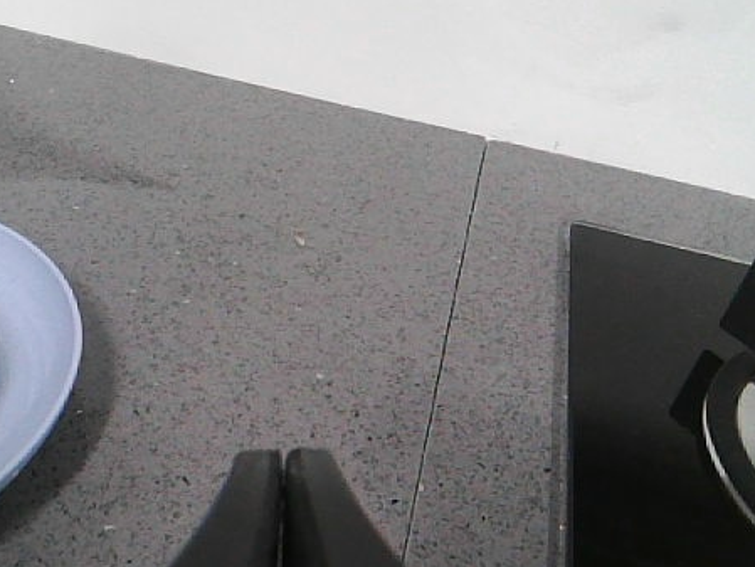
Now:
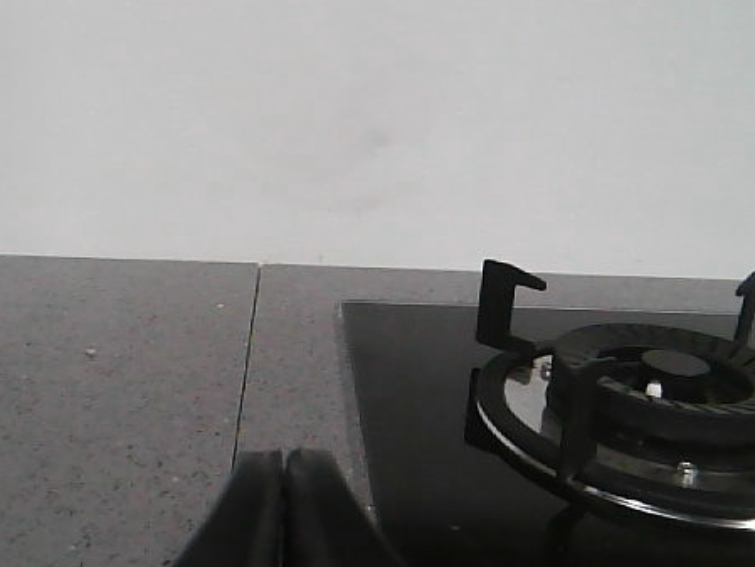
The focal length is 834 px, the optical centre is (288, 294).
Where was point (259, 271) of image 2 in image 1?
[485, 151]
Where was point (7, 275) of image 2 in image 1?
[226, 109]
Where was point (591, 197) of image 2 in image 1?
out of view
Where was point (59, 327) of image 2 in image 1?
[273, 197]
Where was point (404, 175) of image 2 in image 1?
[684, 73]
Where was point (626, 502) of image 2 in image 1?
out of view
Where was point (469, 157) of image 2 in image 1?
out of view
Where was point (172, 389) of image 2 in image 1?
[377, 311]
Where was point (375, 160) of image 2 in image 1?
[656, 50]
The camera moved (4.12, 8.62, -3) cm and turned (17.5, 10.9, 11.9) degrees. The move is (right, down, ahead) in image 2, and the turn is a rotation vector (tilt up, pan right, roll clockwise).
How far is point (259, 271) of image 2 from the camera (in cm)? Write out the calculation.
Match in image 1: (485, 151)
Lens distortion: small
Without the rotation = (485, 151) rotated by (-17.5, -10.9, -11.9) degrees = (315, 387)
Parallax in y = 387 - 271 = 116 px
Pixels from centre = 387 - 294 = 93 px
Depth = (focal length · move down - pixels from centre · move ahead) / parallax = (834 · 8.62 - 93 · (-3)) / 116 = (7189.08 - (-279)) / 116 = 7468.08 / 116 = 64.4 cm
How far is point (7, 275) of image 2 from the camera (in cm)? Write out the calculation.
Match in image 1: (226, 109)
Lens distortion: small
Without the rotation = (226, 109) rotated by (-17.5, -10.9, -11.9) degrees = (53, 398)
Parallax in y = 398 - 275 = 123 px
Pixels from centre = 398 - 294 = 104 px
Depth = (focal length · move down - pixels from centre · move ahead) / parallax = (834 · 8.62 - 104 · (-3)) / 123 = (7189.08 - (-312)) / 123 = 7501.08 / 123 = 61.0 cm
